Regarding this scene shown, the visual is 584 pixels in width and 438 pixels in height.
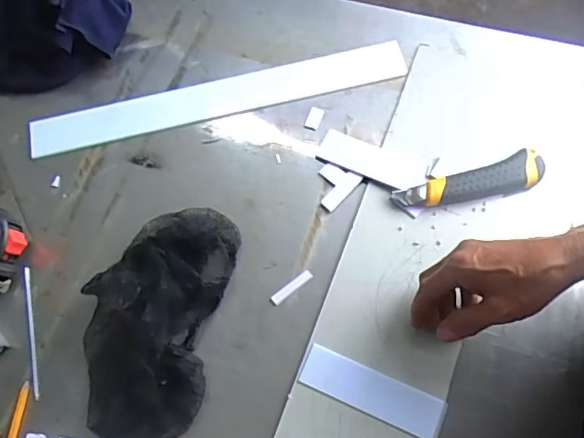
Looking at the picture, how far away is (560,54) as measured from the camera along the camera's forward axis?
607 mm

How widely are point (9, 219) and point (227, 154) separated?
9.57 inches

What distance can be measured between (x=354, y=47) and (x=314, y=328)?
0.353 metres

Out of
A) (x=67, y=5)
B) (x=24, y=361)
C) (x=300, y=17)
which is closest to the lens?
(x=24, y=361)

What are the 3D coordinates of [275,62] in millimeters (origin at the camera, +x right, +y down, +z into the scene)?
(-20, -193, 621)

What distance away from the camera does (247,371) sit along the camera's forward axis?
1.631 ft

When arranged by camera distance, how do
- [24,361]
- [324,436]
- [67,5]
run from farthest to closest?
[67,5]
[24,361]
[324,436]

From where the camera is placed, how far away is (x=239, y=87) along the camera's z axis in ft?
1.987

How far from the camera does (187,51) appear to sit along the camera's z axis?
63.9 cm

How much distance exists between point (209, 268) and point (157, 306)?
69 millimetres

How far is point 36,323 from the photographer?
52.6 centimetres

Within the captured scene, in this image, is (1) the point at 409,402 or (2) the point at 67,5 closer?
(1) the point at 409,402

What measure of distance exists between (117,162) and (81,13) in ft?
0.579

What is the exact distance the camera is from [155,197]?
569 millimetres

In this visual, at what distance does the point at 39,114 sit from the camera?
0.612 metres

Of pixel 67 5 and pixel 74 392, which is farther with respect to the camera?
pixel 67 5

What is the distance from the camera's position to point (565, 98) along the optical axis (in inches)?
23.74

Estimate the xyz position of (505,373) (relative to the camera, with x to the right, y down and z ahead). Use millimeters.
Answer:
(205, 148, 483)

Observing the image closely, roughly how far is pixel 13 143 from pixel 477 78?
566 mm

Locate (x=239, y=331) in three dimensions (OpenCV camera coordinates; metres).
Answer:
(-0.053, 0.114, 0.511)

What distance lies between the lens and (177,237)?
0.524 metres

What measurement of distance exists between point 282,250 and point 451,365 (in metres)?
0.203

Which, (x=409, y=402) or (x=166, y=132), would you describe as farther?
(x=166, y=132)
